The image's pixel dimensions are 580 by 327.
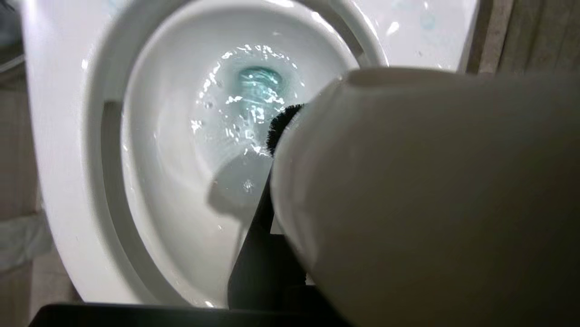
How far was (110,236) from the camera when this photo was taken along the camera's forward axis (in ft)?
0.93

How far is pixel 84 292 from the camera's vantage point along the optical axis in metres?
0.28

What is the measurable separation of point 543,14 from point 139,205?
0.89m

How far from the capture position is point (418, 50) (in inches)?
10.48

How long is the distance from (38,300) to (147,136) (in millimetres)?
685

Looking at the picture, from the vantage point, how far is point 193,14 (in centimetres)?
31.1

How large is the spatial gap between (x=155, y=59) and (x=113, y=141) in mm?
100

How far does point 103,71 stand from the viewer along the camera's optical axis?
0.26 meters

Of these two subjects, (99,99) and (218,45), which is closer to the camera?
(99,99)

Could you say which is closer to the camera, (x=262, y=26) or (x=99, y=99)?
(x=99, y=99)

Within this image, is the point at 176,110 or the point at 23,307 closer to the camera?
the point at 176,110

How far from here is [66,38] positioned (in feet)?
0.80

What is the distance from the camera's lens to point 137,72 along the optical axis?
12.22 inches

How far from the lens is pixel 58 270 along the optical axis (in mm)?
706

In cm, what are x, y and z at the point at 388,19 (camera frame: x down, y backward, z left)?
(-12.8, -25.8, -8.6)

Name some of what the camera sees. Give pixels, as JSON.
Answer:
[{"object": "toilet brush handle", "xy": [261, 227]}]

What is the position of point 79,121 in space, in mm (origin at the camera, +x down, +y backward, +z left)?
(-38, -256, 187)
